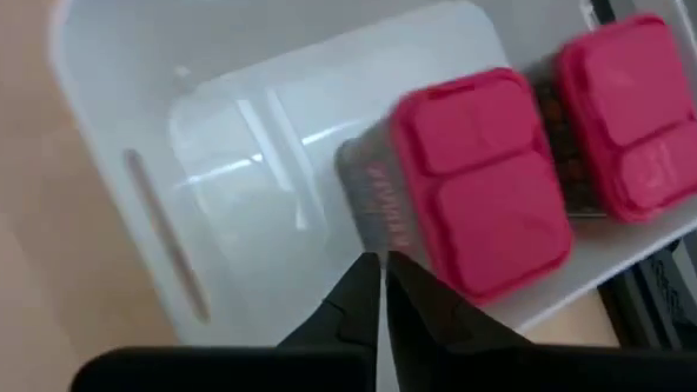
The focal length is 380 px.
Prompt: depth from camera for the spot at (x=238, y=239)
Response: It's 17.5 cm away.

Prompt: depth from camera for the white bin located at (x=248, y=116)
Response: It's 17.9 cm away.

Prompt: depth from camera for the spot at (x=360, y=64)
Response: It's 19.3 cm away.

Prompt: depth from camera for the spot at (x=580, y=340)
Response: It's 21.6 cm away.

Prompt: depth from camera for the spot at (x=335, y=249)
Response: It's 18.5 cm away.

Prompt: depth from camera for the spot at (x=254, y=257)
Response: It's 17.6 cm away.

